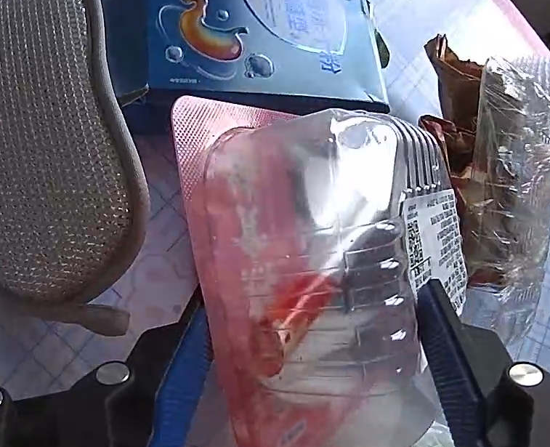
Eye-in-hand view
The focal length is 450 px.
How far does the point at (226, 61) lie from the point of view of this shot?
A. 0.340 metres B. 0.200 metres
B. 0.200 metres
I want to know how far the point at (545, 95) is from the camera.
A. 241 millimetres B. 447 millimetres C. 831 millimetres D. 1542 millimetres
A. 241 millimetres
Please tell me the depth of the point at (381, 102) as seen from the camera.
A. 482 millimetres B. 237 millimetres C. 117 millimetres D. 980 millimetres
B. 237 millimetres
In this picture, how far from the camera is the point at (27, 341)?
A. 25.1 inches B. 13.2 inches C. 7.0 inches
C. 7.0 inches
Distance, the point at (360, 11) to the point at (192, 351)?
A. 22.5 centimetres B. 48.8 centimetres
A. 22.5 centimetres
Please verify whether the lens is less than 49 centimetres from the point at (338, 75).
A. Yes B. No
A. Yes
